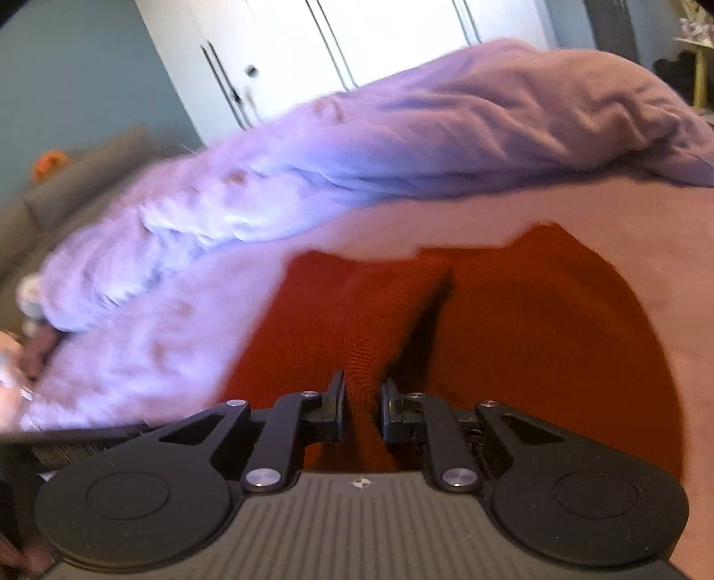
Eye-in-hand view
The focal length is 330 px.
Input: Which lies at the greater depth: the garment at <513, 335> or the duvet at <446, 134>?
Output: The duvet.
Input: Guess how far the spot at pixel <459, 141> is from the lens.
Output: 378 millimetres.
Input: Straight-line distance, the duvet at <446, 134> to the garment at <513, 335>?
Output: 321 millimetres.
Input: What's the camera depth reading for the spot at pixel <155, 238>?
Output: 671 millimetres.
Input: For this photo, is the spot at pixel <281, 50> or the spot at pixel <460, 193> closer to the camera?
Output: The spot at pixel <460, 193>.
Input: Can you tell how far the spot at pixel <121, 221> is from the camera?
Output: 722 millimetres.
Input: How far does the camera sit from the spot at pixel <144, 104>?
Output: 1634 millimetres.
